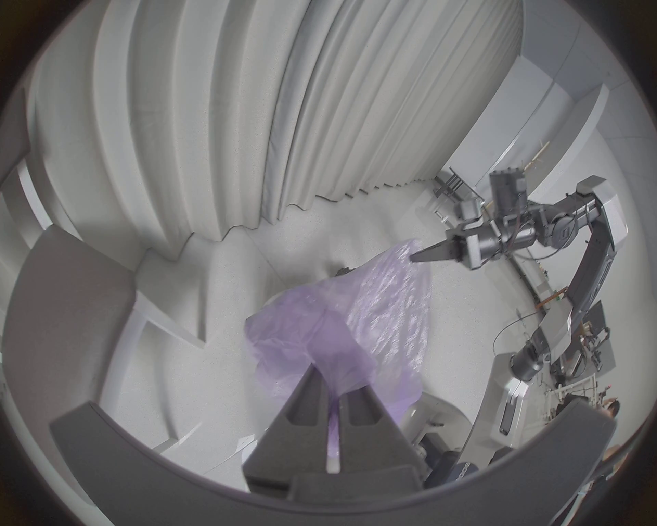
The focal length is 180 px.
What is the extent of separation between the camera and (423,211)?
163.6 centimetres

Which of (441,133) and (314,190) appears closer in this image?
(314,190)

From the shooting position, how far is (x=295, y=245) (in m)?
0.836

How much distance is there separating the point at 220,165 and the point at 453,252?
0.653 m

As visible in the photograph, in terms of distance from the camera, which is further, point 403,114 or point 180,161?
point 403,114

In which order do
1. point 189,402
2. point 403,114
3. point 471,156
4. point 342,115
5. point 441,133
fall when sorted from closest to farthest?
1. point 189,402
2. point 342,115
3. point 403,114
4. point 441,133
5. point 471,156

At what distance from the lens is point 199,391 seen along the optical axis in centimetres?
39.3

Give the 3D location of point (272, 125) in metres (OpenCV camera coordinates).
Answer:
(-0.190, -0.468, 0.484)

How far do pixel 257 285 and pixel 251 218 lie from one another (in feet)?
0.986

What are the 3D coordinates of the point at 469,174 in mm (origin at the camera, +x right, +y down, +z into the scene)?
(2248, -1448, 2177)

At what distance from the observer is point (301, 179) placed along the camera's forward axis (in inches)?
32.12

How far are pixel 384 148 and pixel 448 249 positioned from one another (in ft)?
3.528

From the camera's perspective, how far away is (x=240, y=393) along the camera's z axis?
1.440 feet

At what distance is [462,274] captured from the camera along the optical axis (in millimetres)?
1239

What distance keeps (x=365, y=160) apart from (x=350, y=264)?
2.136ft

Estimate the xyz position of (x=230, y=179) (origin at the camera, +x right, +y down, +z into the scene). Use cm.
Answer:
(-35.6, -30.9, 55.3)

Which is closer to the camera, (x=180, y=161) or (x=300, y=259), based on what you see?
(x=180, y=161)

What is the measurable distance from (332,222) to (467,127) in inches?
102.34

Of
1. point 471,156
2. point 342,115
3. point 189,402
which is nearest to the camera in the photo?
point 189,402

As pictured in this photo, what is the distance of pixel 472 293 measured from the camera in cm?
115.9

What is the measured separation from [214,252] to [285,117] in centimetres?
58.0

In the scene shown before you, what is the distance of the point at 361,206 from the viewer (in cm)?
122.9

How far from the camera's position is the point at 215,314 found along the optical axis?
545mm
